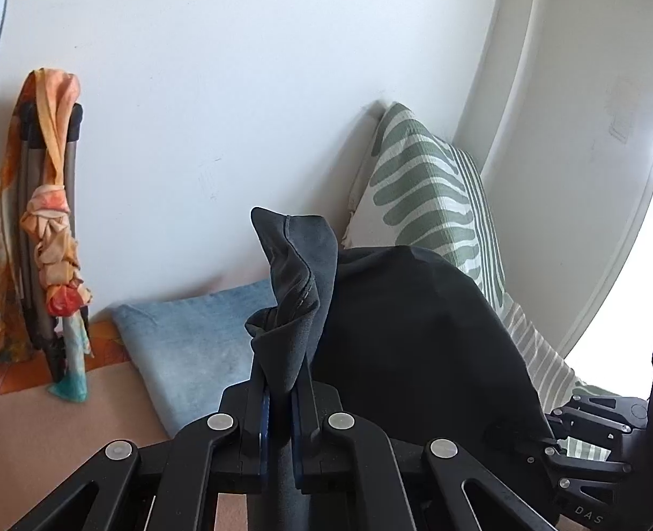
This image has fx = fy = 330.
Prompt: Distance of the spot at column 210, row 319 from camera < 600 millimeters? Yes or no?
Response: yes

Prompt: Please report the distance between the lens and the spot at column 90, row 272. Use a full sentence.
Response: The spot at column 90, row 272 appears at a camera distance of 335 millimeters.

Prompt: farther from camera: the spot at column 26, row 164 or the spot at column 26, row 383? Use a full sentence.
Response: Between the spot at column 26, row 164 and the spot at column 26, row 383, the more distant from the lens is the spot at column 26, row 383.

